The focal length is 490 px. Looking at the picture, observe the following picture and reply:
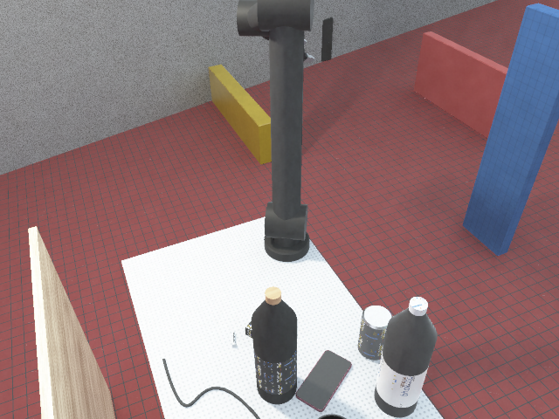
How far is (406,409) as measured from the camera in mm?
1016

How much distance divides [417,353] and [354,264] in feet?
4.315

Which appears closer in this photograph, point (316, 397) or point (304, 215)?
point (316, 397)

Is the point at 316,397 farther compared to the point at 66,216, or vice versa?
the point at 66,216

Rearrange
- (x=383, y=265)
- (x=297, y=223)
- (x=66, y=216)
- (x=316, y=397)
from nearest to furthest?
(x=316, y=397), (x=297, y=223), (x=383, y=265), (x=66, y=216)

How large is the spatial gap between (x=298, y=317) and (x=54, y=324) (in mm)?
576

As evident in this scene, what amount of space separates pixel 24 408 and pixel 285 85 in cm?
146.4

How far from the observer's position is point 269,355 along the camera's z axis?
0.942 metres

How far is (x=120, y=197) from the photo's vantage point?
8.555 ft

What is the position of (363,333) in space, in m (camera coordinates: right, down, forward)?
(0.185, 0.274, 1.097)

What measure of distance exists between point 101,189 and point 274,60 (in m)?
1.878

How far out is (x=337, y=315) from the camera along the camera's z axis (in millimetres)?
1236

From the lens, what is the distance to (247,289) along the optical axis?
4.281 ft

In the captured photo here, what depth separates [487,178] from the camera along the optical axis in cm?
214.5

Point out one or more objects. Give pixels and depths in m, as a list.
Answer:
- phone (323,381): 1.089 m
- can (373,332): 1.070 m
- bottle (405,360): 0.907 m

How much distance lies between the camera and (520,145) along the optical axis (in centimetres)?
194.0

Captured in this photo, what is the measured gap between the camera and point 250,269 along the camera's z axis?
4.465 feet

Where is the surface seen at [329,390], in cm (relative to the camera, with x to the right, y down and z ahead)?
(10.8, 39.1, 107.1)
